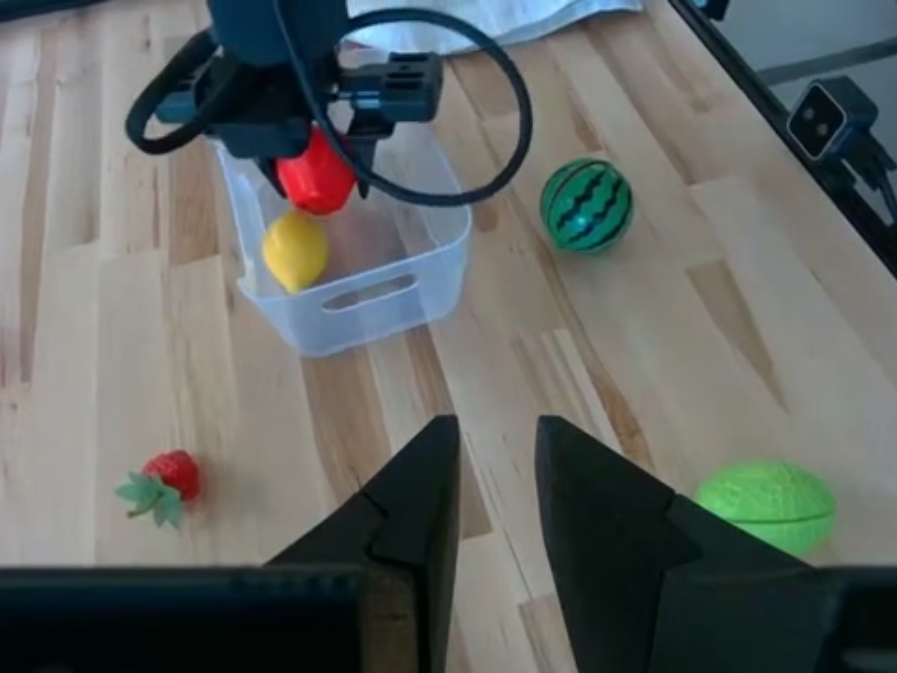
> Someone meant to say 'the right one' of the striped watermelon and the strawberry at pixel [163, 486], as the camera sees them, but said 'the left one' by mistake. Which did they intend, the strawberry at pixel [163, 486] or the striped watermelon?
the striped watermelon
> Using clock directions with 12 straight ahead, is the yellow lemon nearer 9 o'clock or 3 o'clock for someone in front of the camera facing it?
3 o'clock
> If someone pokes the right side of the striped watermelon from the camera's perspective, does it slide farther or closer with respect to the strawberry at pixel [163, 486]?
closer
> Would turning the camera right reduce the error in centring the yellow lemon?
no
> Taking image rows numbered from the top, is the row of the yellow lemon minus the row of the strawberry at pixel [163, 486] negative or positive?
negative
